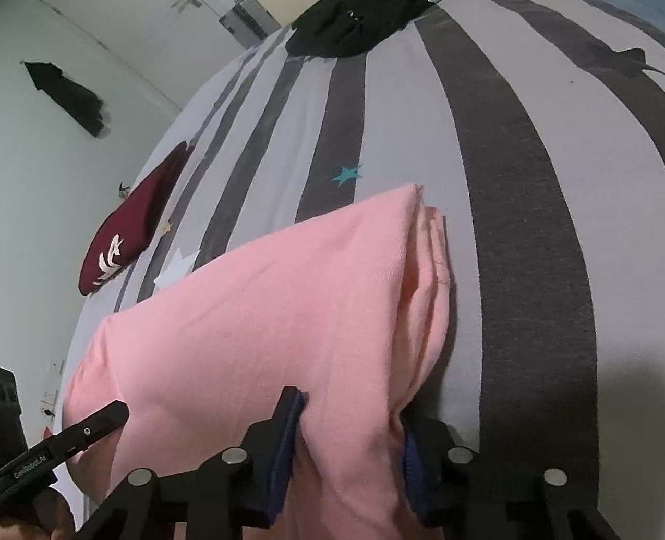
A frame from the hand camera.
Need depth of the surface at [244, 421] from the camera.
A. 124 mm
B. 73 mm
A. 124 mm
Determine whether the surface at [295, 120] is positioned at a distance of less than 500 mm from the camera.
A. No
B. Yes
B. Yes
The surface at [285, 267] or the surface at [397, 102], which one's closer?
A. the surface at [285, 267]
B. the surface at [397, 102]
A. the surface at [285, 267]
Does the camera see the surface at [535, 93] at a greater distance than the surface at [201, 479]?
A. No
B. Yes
B. Yes
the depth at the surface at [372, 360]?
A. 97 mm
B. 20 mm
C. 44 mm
A. 97 mm
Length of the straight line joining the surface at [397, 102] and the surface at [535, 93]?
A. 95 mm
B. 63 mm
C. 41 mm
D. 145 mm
A. 95 mm
